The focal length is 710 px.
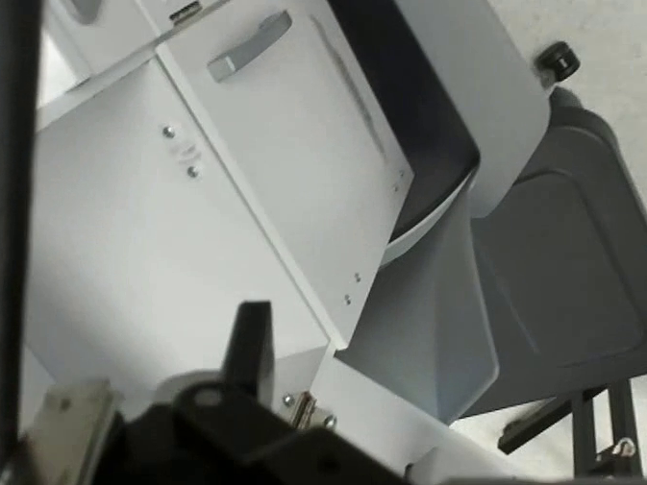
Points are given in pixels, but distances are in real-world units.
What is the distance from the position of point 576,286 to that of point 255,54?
72.7cm

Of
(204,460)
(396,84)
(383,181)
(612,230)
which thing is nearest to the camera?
(204,460)

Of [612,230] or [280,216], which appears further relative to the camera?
[612,230]

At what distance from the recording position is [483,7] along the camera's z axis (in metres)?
0.523

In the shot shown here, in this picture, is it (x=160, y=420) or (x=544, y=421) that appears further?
(x=544, y=421)

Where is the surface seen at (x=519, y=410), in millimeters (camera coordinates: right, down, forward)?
(440, 377, 1564)

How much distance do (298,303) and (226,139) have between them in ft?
0.400

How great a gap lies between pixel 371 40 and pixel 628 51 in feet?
2.047

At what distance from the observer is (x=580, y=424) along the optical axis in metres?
1.232

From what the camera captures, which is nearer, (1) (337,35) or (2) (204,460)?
(2) (204,460)

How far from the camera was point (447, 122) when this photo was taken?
0.762 meters

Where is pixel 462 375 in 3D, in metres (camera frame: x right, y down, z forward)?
(0.107, 0.102, 0.536)

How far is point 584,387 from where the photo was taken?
114.1 cm

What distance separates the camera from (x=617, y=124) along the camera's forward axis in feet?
4.021

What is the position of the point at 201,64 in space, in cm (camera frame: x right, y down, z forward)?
(-7.9, -11.5, 46.0)

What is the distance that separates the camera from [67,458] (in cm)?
9.8

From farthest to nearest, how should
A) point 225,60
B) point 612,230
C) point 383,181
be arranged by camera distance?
point 612,230
point 383,181
point 225,60

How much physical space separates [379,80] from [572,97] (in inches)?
18.59

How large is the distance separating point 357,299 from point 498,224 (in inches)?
21.74

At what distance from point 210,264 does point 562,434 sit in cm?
135.4

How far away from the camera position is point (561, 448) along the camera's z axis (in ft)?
5.300

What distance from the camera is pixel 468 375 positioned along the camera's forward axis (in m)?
0.535

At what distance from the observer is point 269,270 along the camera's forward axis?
0.473 metres
